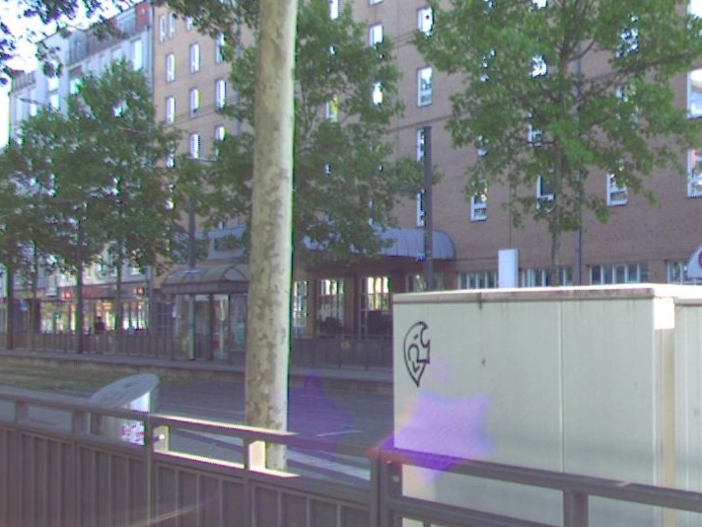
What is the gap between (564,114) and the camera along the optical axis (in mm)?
20096

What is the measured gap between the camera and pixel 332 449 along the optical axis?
13.1 metres

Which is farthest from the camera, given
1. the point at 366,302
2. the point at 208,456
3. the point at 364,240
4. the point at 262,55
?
the point at 366,302

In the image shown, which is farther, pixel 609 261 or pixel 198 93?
pixel 198 93

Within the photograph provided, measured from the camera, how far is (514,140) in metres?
22.1

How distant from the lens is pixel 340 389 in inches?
911

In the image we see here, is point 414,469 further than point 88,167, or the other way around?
point 88,167

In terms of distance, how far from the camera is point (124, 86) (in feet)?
141

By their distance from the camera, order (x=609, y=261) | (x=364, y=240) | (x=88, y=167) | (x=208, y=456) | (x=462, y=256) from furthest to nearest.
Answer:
(x=462, y=256), (x=88, y=167), (x=609, y=261), (x=364, y=240), (x=208, y=456)

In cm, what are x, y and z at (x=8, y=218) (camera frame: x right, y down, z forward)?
(-1782, -224, 5819)

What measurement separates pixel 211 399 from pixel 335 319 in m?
28.9

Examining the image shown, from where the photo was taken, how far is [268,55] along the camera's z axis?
4429 mm

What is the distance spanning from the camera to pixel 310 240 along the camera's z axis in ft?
110

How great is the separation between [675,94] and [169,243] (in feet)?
89.6

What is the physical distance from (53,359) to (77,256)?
588 centimetres

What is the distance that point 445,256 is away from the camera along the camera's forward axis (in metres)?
44.0

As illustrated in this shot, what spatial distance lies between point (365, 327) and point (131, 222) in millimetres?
12141

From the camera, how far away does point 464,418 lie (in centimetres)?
1679

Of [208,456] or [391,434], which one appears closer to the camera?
[208,456]

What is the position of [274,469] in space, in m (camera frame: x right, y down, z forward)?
(-0.71, 1.97, 9.98)

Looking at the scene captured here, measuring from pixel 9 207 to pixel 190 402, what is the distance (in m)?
41.1

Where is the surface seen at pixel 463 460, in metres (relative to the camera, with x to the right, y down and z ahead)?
(1.32, 2.25, 11.48)

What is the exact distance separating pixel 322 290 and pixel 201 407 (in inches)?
1285
